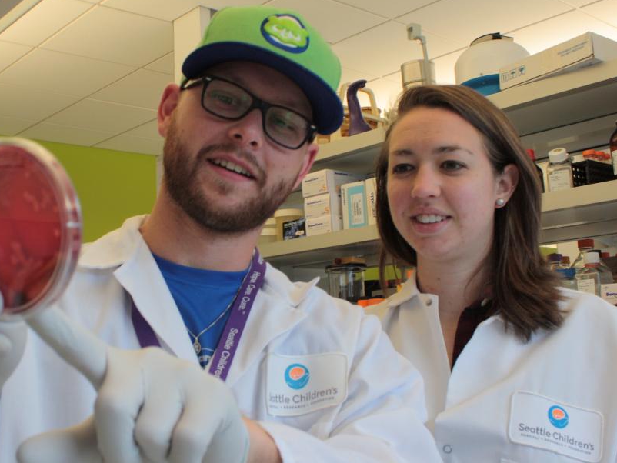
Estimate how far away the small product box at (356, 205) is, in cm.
309.8
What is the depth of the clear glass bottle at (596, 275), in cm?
254.1
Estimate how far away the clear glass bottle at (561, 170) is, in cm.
255.5
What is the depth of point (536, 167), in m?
2.621
